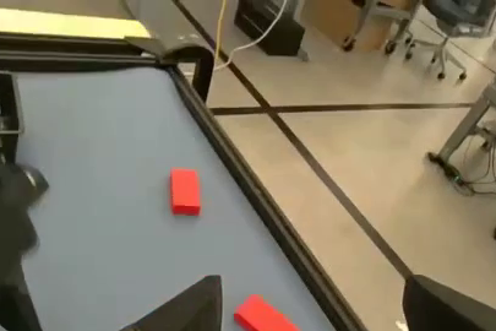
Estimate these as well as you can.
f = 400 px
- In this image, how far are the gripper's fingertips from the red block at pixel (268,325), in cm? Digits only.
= 26.2
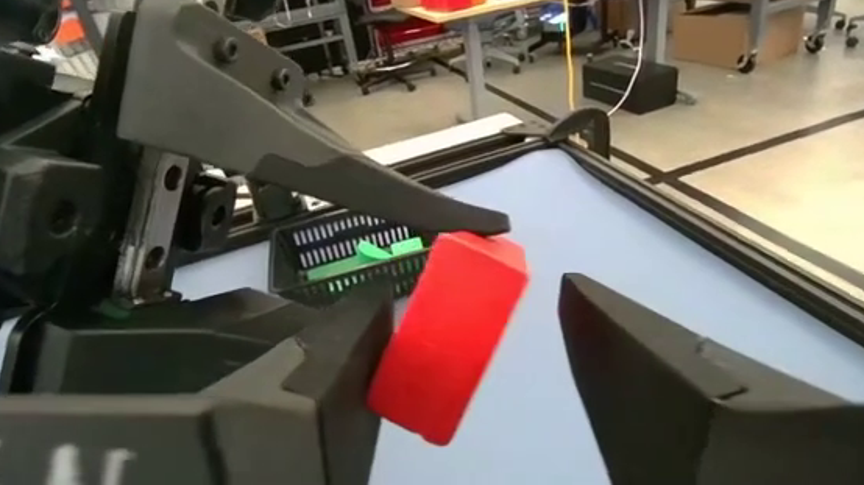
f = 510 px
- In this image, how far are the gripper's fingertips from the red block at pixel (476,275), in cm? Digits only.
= 2.3
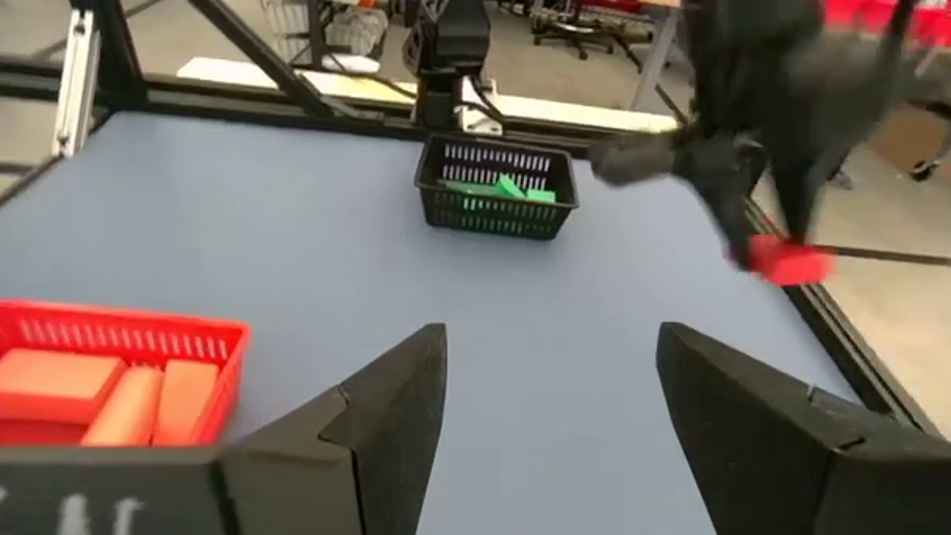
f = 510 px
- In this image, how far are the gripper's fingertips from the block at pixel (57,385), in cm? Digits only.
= 29.9
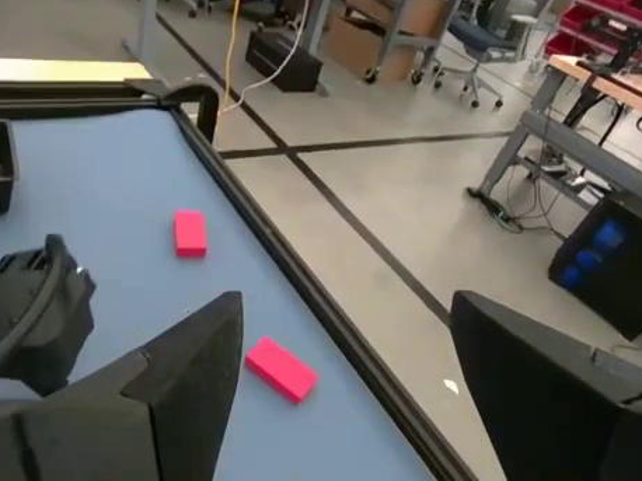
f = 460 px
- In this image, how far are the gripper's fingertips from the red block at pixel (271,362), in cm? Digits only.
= 29.1
